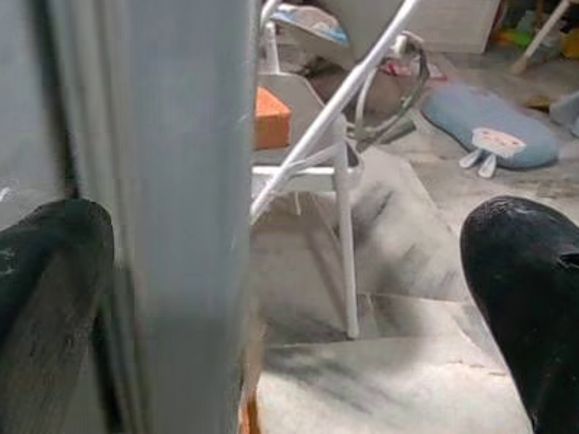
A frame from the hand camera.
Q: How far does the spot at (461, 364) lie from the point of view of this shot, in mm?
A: 1129 millimeters
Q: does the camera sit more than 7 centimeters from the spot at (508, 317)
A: yes
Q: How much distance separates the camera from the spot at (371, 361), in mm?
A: 1111 millimeters
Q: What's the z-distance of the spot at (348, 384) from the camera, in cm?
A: 106.3 centimeters
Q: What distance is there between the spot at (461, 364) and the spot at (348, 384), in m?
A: 0.227 meters
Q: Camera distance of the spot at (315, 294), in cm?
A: 123.7 centimeters
